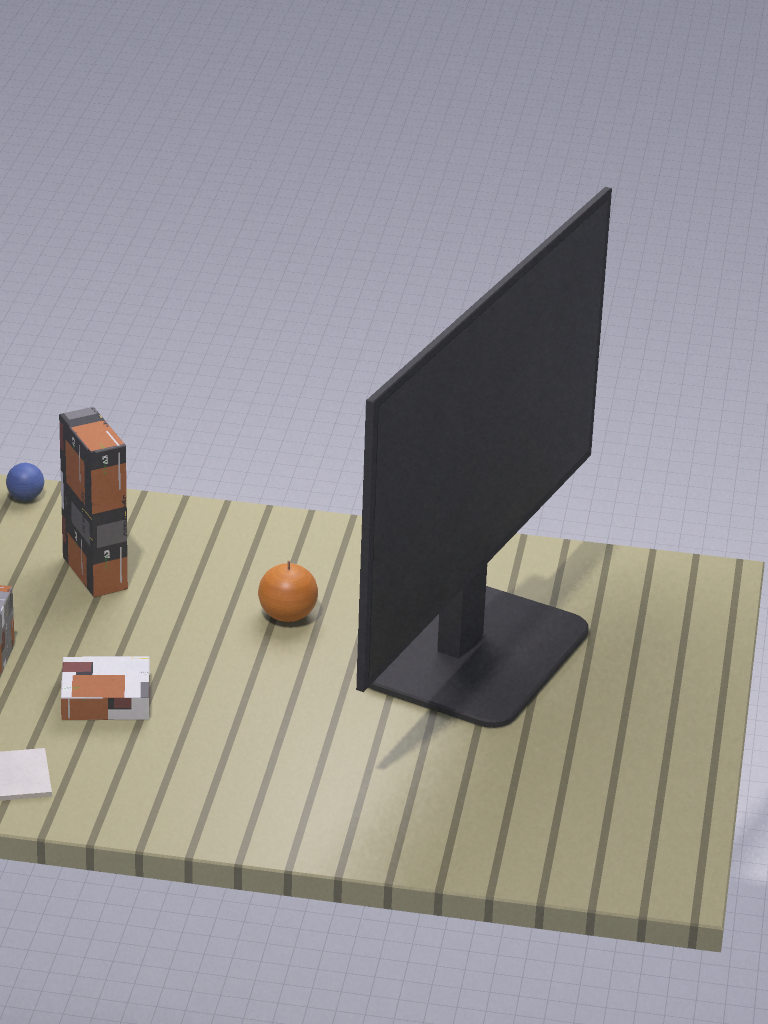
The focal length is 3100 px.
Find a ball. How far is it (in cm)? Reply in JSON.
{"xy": [25, 481], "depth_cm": 336.5}
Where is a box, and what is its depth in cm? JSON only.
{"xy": [105, 688], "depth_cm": 304.7}
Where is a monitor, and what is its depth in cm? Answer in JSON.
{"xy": [480, 484], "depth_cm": 303.3}
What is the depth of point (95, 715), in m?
3.045
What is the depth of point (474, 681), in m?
3.108
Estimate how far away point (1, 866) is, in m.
3.975
